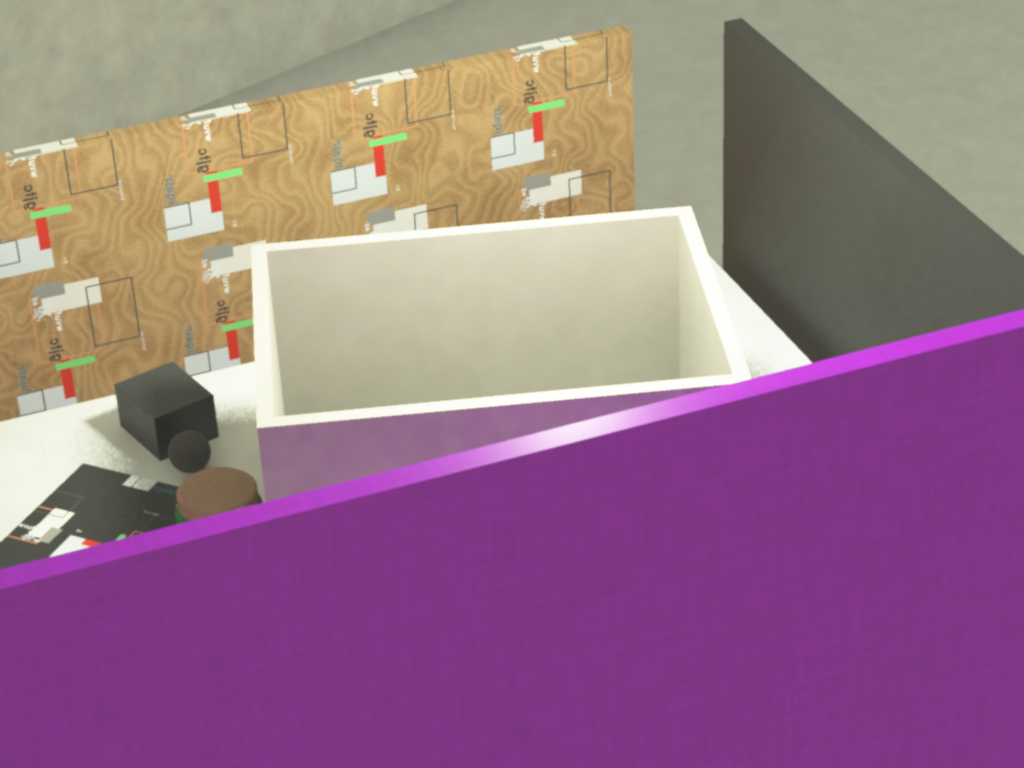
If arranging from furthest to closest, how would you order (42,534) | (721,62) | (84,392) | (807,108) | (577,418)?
1. (721,62)
2. (84,392)
3. (807,108)
4. (42,534)
5. (577,418)

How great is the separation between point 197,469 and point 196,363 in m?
0.429

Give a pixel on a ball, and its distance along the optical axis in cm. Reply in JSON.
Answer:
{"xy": [189, 451], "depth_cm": 225.9}

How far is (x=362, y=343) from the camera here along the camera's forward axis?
224.8 centimetres

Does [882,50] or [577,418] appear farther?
[882,50]

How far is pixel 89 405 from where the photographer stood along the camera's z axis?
7.845 feet

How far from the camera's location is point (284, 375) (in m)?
2.258

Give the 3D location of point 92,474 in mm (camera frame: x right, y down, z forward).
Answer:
(-385, 83, 2241)

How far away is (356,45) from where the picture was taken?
517.3 centimetres

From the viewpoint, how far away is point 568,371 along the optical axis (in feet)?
7.508

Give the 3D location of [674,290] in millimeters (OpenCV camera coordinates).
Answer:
(150, -86, 2253)

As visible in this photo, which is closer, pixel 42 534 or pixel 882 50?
pixel 42 534

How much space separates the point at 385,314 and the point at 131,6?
266.9 cm

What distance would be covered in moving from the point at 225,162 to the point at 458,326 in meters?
0.450

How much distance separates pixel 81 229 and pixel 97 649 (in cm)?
109.1

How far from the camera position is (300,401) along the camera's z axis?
227.5 centimetres

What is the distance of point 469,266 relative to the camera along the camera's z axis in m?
2.217

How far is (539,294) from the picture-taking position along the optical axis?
2.240 metres
